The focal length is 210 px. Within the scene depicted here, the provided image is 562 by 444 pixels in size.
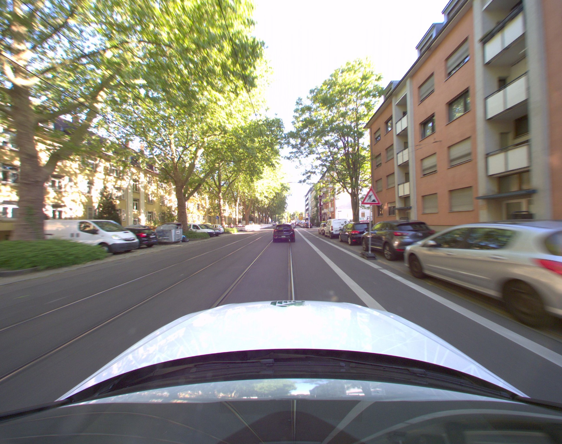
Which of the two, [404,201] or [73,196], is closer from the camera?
[404,201]

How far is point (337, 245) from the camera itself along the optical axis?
1351cm

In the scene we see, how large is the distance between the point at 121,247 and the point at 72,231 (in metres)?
2.56

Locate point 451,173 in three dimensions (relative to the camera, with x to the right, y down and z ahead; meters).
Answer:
(10.82, -3.01, 13.63)

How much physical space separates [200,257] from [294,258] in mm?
4455

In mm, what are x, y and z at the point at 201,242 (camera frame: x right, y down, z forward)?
(-7682, 1971, 19405)

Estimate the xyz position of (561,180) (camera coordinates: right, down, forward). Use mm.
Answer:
(10772, -1534, 8207)

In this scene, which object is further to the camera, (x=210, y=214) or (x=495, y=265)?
(x=210, y=214)

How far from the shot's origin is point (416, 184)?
17.3 metres

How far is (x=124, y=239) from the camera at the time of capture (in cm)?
1176

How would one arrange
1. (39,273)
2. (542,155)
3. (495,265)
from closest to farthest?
(495,265), (39,273), (542,155)

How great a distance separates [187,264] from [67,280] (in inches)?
131

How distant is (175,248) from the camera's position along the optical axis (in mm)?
14462

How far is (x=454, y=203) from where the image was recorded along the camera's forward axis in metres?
13.7

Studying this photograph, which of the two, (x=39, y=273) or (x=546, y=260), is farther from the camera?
(x=39, y=273)

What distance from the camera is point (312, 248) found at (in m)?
11.8

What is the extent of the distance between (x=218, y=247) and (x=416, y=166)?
1680 centimetres

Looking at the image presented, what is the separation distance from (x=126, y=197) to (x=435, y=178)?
118ft

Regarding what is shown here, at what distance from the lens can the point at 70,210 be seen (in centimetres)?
2174

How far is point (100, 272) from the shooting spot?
286 inches

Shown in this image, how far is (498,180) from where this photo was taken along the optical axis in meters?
11.0

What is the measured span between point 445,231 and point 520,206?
9.23 m

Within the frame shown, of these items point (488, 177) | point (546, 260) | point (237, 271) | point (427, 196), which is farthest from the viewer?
point (427, 196)
